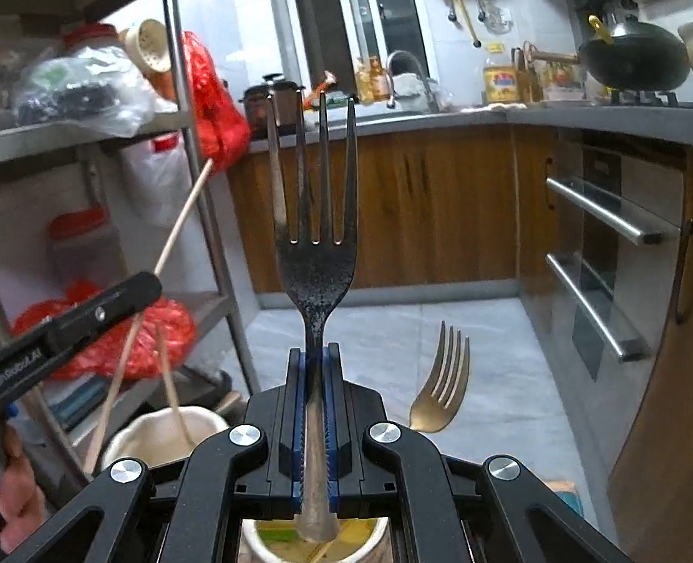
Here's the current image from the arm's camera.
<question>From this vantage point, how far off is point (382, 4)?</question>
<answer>Roughly 1.731 m.</answer>
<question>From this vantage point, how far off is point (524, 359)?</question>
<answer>Roughly 1.195 m.</answer>
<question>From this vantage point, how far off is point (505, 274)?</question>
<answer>Roughly 1.536 m.</answer>
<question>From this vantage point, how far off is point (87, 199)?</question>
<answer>Roughly 0.821 m.</answer>
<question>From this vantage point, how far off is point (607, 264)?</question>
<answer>Roughly 0.650 m.</answer>
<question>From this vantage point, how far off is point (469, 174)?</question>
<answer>Roughly 1.402 m.</answer>
